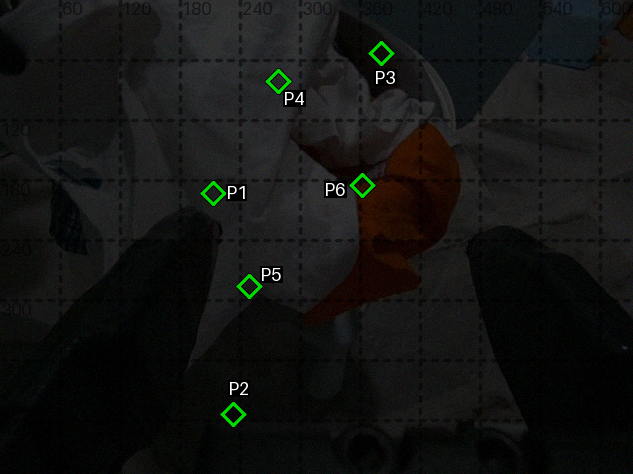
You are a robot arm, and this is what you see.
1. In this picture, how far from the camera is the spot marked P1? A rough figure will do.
about 25 cm
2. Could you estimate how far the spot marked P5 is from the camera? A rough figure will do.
about 26 cm
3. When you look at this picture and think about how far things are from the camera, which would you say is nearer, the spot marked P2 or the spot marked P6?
the spot marked P6
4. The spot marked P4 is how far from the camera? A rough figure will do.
about 28 cm
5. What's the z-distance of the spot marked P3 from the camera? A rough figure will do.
about 43 cm
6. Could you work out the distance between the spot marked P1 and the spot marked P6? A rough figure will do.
about 11 cm
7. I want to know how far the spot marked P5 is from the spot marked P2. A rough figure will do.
about 58 cm
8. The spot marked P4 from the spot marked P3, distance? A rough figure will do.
about 19 cm
